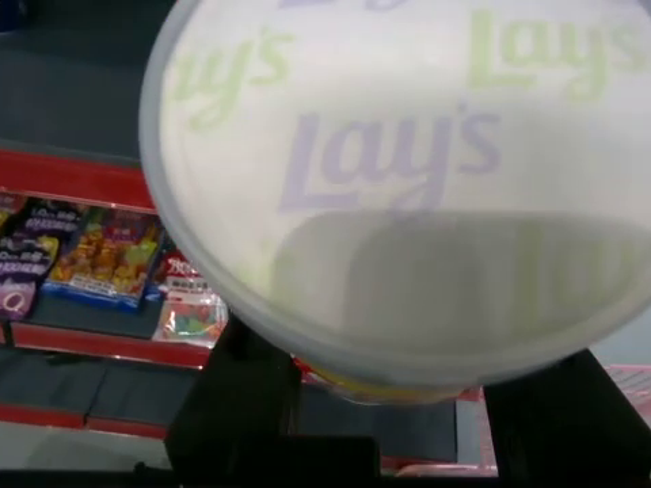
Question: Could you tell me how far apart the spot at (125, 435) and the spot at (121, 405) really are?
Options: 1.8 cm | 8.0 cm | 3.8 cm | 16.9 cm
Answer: 8.0 cm

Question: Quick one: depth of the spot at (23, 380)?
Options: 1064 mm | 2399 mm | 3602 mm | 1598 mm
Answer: 1064 mm

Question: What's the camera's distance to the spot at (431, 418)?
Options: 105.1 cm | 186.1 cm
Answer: 105.1 cm

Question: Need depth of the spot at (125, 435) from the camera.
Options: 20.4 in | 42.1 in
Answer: 42.1 in

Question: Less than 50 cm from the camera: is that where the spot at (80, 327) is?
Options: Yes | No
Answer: No

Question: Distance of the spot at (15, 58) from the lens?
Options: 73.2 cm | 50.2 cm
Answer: 50.2 cm

